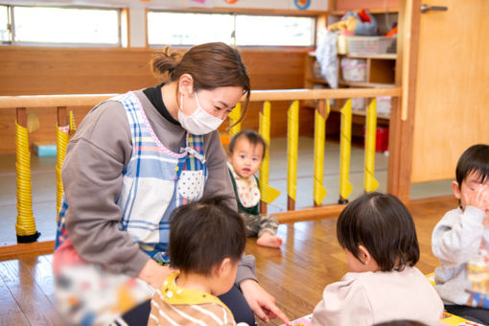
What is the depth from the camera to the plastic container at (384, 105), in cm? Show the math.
Edge pixels: (384, 96), (384, 116)
Actual size parallel to the image plane ≈ 18.4 cm
Size in the image = 116 - 96 = 20 px
Focal length ≈ 580 px
Depth = focal length * actual size / size in the image = 580 * 18.4 / 20 = 533.6 cm
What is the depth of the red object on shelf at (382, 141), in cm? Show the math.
Edge pixels: (382, 126), (381, 152)
Actual size parallel to the image plane ≈ 24.5 cm
Size in the image = sqrt((382 - 381)^2 + (152 - 126)^2) = 26 px
Depth = focal length * actual size / size in the image = 580 * 24.5 / 26 = 546.5 cm
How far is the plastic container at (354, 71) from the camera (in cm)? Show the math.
Edge pixels: (340, 67), (366, 67)
Actual size parallel to the image plane ≈ 25.3 cm
Size in the image = 366 - 340 = 26 px
Depth = focal length * actual size / size in the image = 580 * 25.3 / 26 = 564.4 cm
